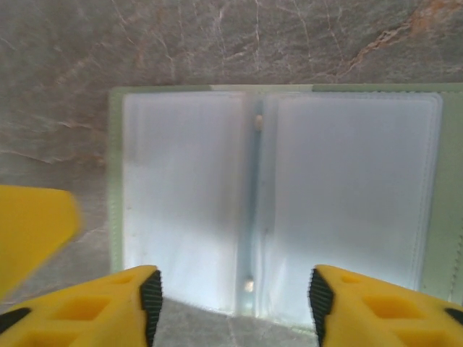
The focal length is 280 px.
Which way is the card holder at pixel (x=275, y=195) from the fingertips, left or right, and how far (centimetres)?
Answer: 1.6 centimetres to the right
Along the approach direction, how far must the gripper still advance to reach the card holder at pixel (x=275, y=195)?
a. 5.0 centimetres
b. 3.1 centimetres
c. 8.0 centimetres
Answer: b.
